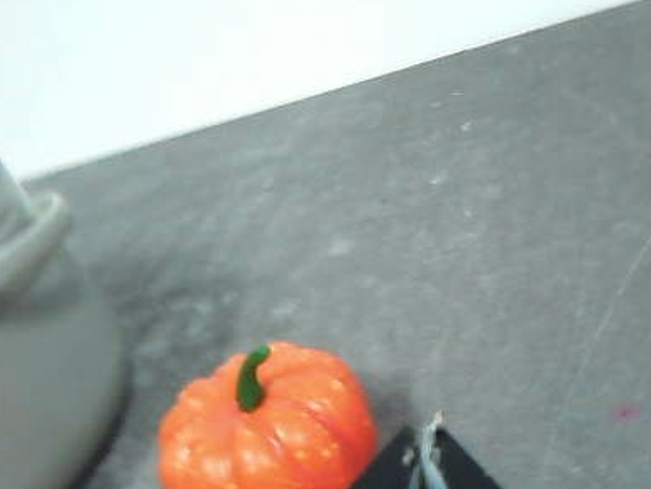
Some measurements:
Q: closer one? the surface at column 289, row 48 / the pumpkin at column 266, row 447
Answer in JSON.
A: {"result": "pumpkin at column 266, row 447"}
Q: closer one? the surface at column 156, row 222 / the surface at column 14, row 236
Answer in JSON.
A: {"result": "surface at column 14, row 236"}
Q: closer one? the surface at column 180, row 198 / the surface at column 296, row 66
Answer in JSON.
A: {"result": "surface at column 180, row 198"}
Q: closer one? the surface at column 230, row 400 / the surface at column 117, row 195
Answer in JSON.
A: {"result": "surface at column 230, row 400"}
